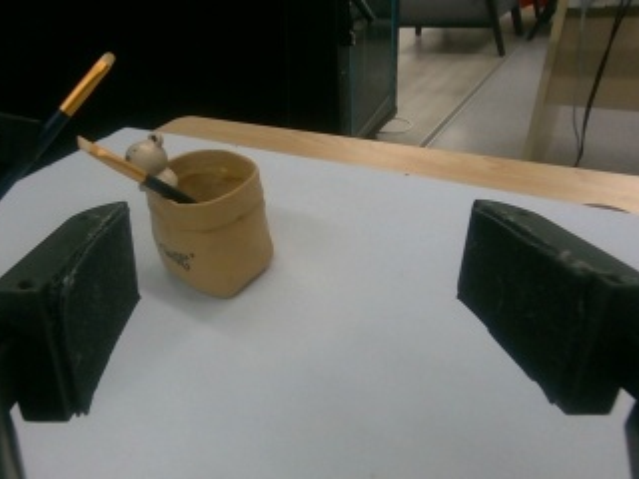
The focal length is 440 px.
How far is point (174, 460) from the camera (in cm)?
20.8
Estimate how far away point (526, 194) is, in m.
0.381
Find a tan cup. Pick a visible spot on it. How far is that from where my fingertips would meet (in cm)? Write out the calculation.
Where the fingertips would meet: pixel (301, 264), depth ≈ 11.2 cm
Tan cup: pixel (216, 232), depth ≈ 26.3 cm
Ahead = object depth - fingertip depth = 26.3 - 11.2 = 15.1 cm
Right of the fingertips ≈ -3.9 cm
Down from the fingertips ≈ -1.1 cm
Distance = √(ahead² + right² + down²) = √(15.1² + (-3.9)² + (-1.1)²) = 15.6 cm
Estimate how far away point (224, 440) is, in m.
0.213
